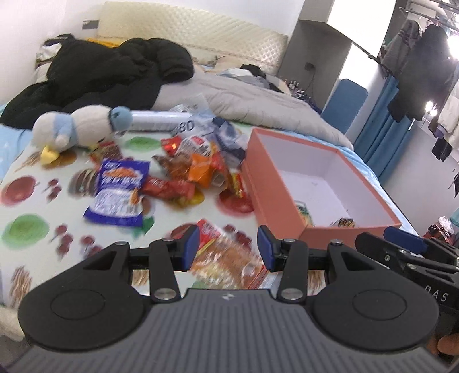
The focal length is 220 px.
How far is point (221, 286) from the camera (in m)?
0.299
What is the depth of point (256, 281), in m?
0.322
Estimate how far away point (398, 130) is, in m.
1.693
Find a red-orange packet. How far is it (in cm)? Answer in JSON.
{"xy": [227, 258], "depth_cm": 34.7}
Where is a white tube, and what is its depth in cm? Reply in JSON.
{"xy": [161, 119], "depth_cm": 58.9}
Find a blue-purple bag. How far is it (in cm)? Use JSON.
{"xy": [120, 192], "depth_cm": 37.3}
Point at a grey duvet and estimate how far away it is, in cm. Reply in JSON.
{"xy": [258, 106], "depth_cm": 87.8}
